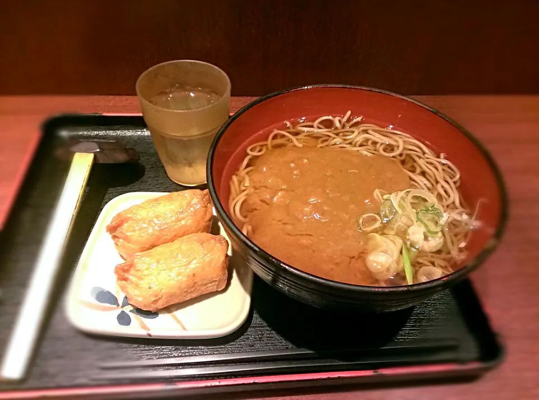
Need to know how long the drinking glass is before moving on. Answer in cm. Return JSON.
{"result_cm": 9.5}
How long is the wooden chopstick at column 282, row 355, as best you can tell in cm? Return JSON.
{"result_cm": 21.6}
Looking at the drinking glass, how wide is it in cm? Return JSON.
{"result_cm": 6.5}
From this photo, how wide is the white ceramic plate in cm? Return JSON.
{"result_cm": 11.2}
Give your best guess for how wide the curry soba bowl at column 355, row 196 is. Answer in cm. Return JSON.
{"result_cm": 19.8}
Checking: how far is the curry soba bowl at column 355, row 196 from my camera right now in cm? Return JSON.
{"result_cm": 36.3}
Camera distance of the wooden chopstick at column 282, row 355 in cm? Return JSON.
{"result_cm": 33.5}
